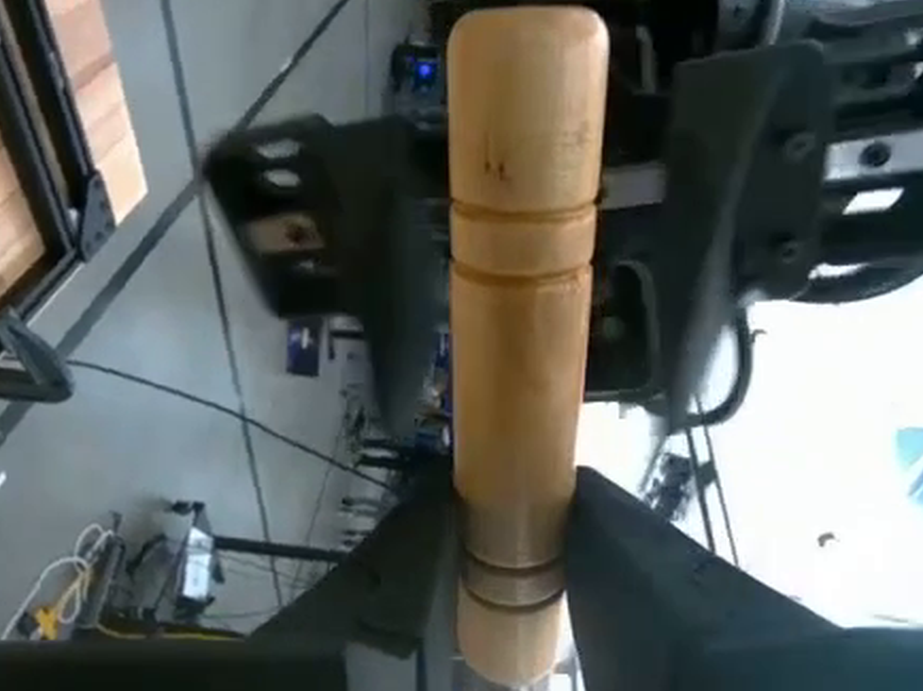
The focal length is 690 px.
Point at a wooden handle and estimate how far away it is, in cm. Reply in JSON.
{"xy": [526, 49], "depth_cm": 6.9}
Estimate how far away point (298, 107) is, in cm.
406.6
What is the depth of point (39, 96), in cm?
54.1
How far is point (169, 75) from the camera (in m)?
2.54
